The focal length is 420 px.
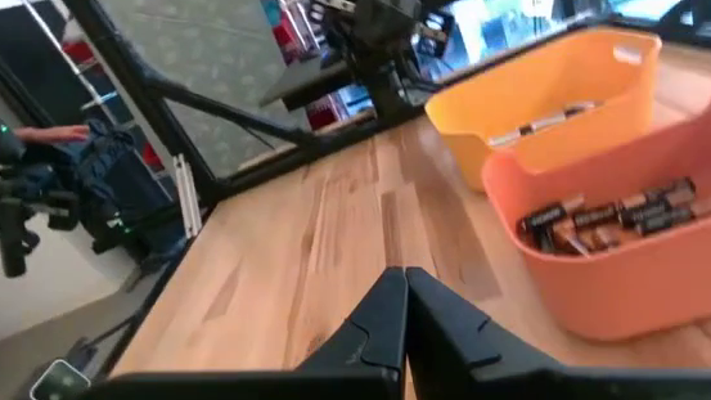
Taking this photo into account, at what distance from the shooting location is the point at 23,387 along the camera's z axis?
0.373 meters

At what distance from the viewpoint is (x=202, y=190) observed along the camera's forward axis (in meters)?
0.759

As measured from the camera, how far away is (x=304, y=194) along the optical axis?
628mm

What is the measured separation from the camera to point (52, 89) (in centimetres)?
237.5

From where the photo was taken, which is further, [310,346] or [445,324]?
[310,346]

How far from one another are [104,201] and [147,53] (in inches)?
65.44

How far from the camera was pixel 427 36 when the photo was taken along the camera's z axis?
0.531m

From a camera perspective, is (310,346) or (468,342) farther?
(310,346)

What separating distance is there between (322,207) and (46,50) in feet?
8.180

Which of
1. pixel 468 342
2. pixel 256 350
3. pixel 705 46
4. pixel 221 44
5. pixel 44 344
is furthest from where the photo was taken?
pixel 44 344

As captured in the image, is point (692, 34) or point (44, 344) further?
point (44, 344)

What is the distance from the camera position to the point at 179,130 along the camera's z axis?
2.348 ft

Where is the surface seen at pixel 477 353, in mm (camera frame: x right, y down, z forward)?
(18, 23, 61)

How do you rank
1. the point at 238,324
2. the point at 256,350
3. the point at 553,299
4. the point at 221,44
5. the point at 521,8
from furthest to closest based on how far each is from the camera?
1. the point at 521,8
2. the point at 221,44
3. the point at 238,324
4. the point at 256,350
5. the point at 553,299

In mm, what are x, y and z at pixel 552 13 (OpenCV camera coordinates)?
(1233, -1168, 2595)

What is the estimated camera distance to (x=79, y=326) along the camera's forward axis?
259.4cm

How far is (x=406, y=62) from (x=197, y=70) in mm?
1813

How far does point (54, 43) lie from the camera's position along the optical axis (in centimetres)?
223.1

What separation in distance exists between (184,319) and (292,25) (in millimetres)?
2055

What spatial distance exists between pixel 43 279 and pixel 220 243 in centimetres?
287.4

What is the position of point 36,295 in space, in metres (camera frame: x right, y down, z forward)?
(-2.133, 0.638, 2.816)

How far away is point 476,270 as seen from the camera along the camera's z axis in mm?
329

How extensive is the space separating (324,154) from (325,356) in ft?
2.239
